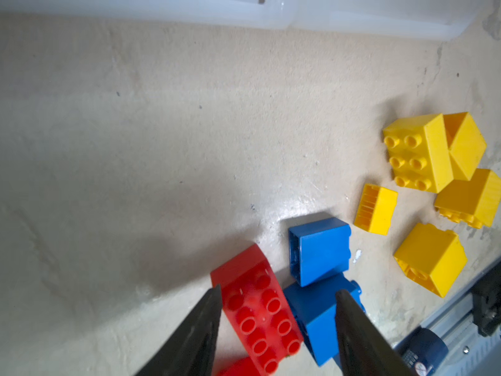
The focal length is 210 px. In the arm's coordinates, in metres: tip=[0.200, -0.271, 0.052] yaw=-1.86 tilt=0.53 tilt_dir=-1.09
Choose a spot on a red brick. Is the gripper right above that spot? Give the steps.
Red brick: pixel (249, 283)
Where the gripper would land: (263, 282)
Error right in the image ≈ -0.007 m
Error up in the image ≈ 0.000 m
Image right, in the arm's axes = (cos(yaw), sin(yaw)) = (cos(-1.86), sin(-1.86)) = (-0.285, -0.958)
Image up, in the arm's axes = (-sin(yaw), cos(yaw)) = (0.958, -0.285)
Move = error right · image right + error up · image up = -0.007 · (-0.285, -0.958) + 0.000 · (0.958, -0.285) = (0.002, 0.007) m
New position = tip + move = (0.200, -0.271) + (0.002, 0.007) = (0.202, -0.264) m
Distance to move = √(0.002² + 0.007²) = 0.007 m
Lined up (within 0.02 m)? 0.007 < 0.02, so yes
